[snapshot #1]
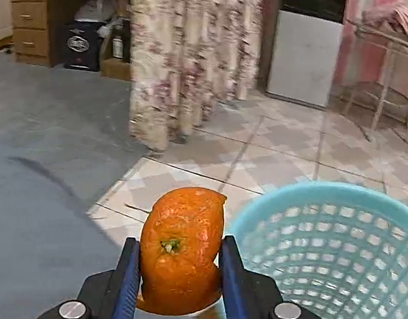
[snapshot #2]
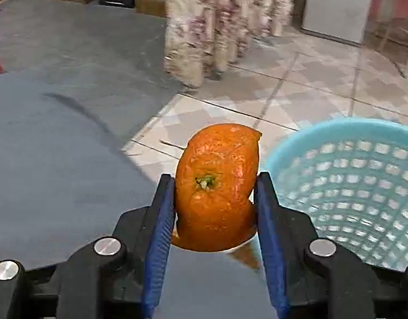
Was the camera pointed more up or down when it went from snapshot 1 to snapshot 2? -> Down.
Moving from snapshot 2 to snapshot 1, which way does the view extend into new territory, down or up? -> Up.
